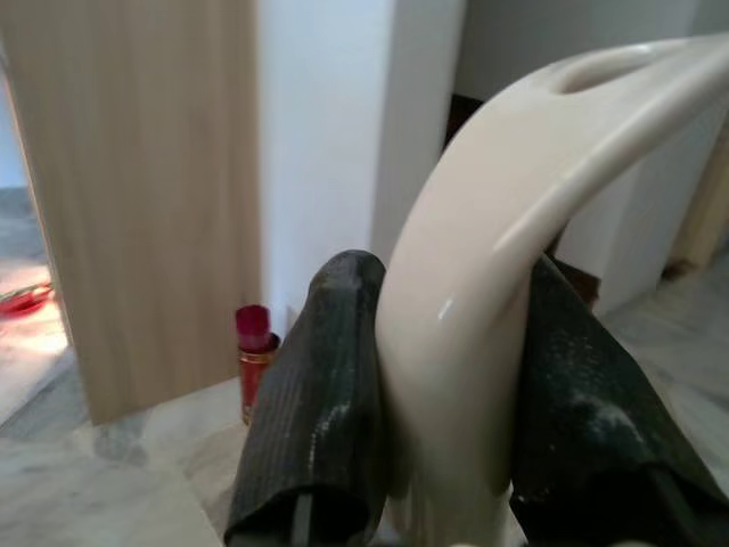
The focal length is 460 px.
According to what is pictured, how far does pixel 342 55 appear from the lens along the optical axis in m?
0.775

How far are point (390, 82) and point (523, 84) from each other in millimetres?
720

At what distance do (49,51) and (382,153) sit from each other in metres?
0.600

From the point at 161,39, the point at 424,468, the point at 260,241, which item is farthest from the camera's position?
the point at 260,241

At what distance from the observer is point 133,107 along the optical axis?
870 mm

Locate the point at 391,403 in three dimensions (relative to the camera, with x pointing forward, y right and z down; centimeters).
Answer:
(6.2, 0.4, 1.9)

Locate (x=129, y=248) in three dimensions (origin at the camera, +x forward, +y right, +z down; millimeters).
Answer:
(969, -493, -38)

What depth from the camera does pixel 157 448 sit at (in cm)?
105.4

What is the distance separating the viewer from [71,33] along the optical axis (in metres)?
0.798

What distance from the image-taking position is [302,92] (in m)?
0.847

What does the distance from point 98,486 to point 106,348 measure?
0.285 meters

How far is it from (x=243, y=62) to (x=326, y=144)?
0.919 feet

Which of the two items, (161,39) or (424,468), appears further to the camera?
(161,39)

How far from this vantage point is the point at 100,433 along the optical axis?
1085 millimetres

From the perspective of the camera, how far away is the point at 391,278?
63 millimetres

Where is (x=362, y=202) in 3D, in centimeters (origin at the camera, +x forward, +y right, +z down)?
(80.4, -0.1, -11.3)

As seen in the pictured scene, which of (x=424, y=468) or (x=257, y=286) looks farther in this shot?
(x=257, y=286)

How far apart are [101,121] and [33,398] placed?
2.532 feet

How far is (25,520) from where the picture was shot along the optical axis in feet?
2.866

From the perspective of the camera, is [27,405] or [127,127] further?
[27,405]

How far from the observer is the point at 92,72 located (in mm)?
825

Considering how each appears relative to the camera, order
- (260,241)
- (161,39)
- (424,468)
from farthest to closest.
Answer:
1. (260,241)
2. (161,39)
3. (424,468)

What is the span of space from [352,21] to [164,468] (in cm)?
97.7
